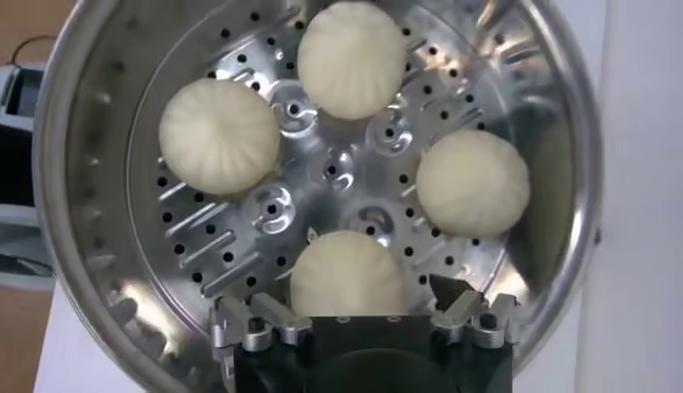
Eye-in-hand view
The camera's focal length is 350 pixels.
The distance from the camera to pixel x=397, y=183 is 246 mm.
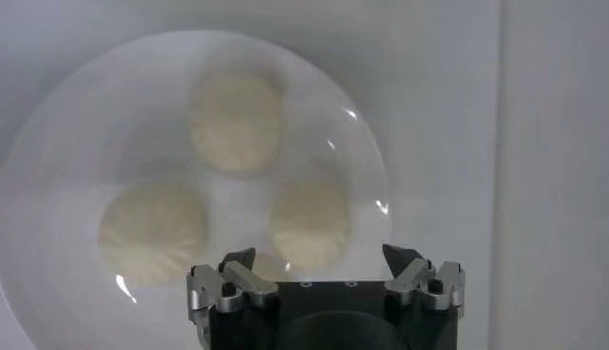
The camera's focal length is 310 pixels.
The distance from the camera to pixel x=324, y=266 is 315 mm.
